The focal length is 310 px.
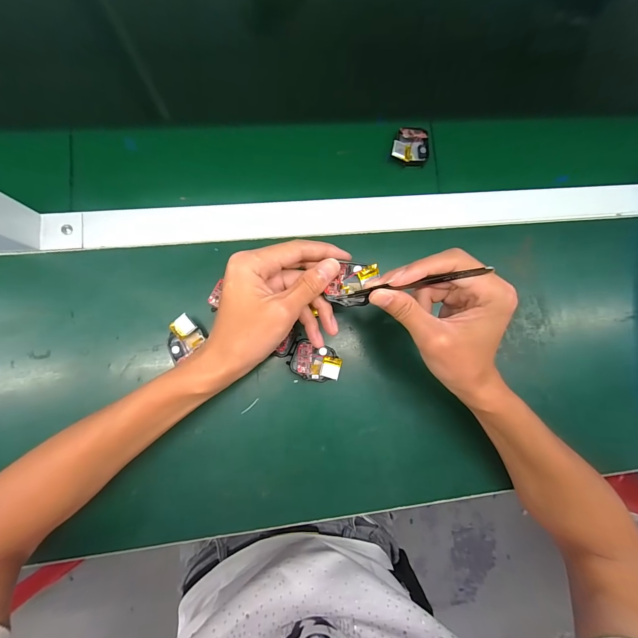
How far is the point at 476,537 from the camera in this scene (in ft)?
3.336

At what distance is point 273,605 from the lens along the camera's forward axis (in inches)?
11.89

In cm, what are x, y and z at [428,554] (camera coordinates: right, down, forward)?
(35.6, 76.8, 102.2)

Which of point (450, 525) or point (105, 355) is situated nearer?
point (105, 355)

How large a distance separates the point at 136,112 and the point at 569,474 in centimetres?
95.1

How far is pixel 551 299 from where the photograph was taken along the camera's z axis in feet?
1.199

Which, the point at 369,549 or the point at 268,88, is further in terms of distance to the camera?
the point at 268,88

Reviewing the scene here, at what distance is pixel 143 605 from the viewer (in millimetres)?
900

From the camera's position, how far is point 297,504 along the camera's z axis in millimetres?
318

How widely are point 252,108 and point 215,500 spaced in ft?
3.805

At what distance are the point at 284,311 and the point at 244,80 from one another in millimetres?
1084

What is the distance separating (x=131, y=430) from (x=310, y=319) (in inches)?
6.56

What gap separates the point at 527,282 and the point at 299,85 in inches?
40.16

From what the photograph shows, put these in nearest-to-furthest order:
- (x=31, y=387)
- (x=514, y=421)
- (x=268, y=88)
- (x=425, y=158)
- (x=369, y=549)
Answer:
(x=514, y=421) → (x=31, y=387) → (x=425, y=158) → (x=369, y=549) → (x=268, y=88)

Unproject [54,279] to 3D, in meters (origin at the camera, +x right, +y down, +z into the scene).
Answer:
(-0.270, -0.040, 0.321)

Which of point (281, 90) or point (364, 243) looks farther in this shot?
point (281, 90)

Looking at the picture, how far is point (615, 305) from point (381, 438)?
334 millimetres

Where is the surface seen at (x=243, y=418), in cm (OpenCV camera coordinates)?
(-7.9, 10.3, 32.5)

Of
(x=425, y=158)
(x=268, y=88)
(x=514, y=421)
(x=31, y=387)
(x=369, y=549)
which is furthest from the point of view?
(x=268, y=88)

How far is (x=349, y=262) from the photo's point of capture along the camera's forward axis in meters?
0.271

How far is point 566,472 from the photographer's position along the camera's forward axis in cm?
28.1

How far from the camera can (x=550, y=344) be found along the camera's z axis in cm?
36.4

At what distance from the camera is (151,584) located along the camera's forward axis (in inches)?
36.15
